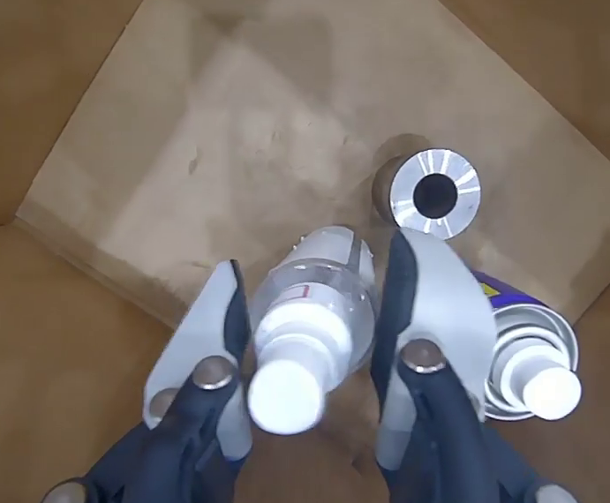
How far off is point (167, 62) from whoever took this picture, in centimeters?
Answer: Depth: 21.1cm.
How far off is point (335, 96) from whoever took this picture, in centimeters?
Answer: Depth: 21.5cm.
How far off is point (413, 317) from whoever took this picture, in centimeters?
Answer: Depth: 8.9cm.
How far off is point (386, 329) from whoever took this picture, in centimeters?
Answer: Depth: 9.7cm.
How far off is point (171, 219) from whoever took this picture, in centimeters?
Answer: Depth: 22.9cm.
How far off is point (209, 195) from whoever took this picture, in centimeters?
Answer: Depth: 22.6cm.
